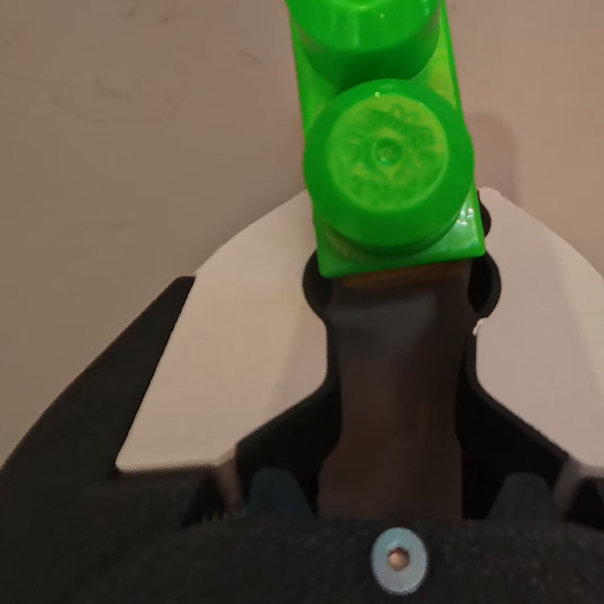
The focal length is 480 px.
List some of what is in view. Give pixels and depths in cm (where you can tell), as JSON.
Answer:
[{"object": "green block", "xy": [380, 102], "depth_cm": 6.7}, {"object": "orange block", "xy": [389, 278]}]

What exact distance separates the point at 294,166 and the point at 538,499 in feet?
0.391

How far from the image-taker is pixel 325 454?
81mm

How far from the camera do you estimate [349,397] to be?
14.5 centimetres

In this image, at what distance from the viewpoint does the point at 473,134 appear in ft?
0.451

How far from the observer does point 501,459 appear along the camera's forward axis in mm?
71

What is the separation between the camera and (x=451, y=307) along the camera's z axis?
13.9 centimetres

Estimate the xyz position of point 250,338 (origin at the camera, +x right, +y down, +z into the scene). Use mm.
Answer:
(-7, 5, 85)

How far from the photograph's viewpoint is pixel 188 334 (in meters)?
0.088

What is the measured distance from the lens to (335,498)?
14.6 cm

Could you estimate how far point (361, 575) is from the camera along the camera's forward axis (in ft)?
0.173

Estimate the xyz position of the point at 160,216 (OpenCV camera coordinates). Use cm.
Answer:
(-4.2, -2.8, 16.1)
